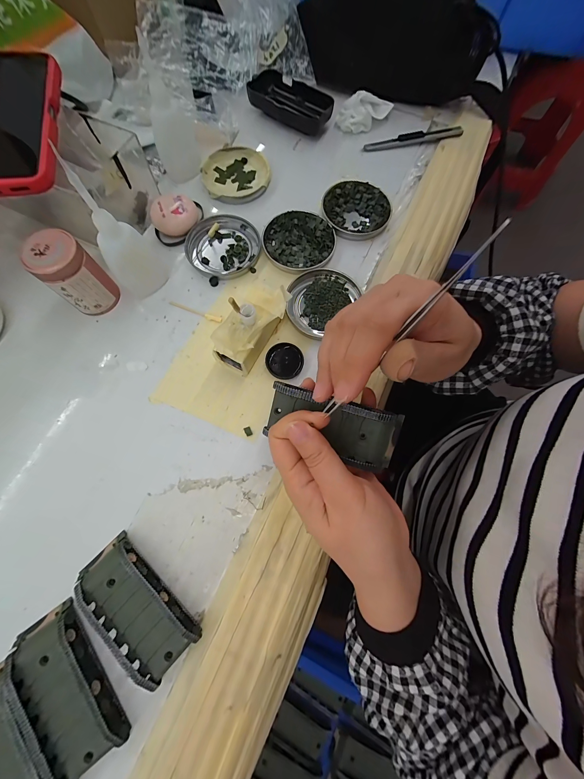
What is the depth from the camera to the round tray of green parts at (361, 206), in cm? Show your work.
Edges: (322, 209), (391, 209)
Real size across the view ≈ 8.0 cm
Size in pixels = 391 − 322 = 69 px
Focal length ≈ 280 px
Depth = focal length × real size / size in pixels = 280 × 8.0 / 69 = 32.5 cm
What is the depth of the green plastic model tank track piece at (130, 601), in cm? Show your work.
Edges: (91, 560), (173, 663)
Real size across the view ≈ 9.7 cm
Size in pixels = √((173 − 91)² + (663 − 560)²) = 132 px
Depth = focal length × real size / size in pixels = 280 × 9.7 / 132 = 20.6 cm
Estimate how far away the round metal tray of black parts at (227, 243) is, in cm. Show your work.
Edges: (184, 247), (261, 247)
Real size across the view ≈ 8.4 cm
Size in pixels = 261 − 184 = 77 px
Depth = focal length × real size / size in pixels = 280 × 8.4 / 77 = 30.5 cm
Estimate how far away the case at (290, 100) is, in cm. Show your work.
Edges: (247, 82), (328, 120)
Real size across the view ≈ 11.5 cm
Size in pixels = √((328 − 247)² + (120 − 82)²) = 89 px
Depth = focal length × real size / size in pixels = 280 × 11.5 / 89 = 36.2 cm
